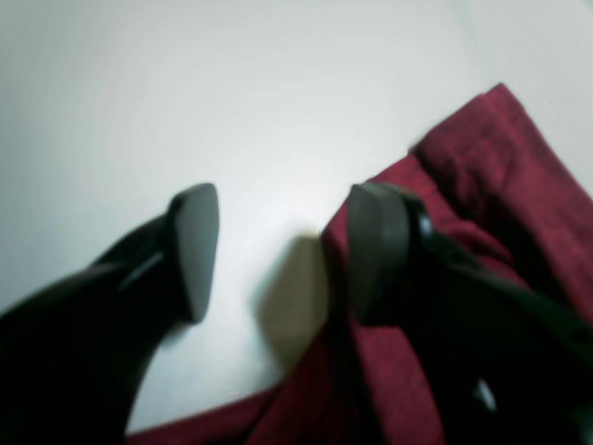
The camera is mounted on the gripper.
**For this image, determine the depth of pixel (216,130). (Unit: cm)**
13.7

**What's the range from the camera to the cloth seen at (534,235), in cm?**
15.3

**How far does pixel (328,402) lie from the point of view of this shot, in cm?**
11.8

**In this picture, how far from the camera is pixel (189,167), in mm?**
129

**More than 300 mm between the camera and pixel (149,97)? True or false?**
false

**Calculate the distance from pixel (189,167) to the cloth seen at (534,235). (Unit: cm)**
15.2

